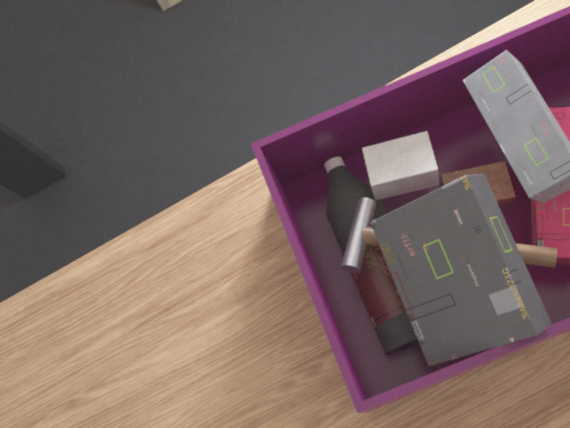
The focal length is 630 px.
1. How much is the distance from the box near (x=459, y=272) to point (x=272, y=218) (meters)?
Around 0.36 meters, point to point.
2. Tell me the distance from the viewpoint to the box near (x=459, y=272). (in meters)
It's about 0.80 meters away.
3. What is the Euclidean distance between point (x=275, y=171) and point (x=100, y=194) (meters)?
Estimated: 1.30 meters.
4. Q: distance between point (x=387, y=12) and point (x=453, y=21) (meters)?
About 0.22 meters.
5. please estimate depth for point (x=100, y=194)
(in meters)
Roughly 2.15 meters from the viewpoint.
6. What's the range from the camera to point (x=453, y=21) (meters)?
Roughly 2.10 meters.
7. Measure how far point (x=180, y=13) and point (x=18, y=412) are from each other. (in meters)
Straight line: 1.66 meters.
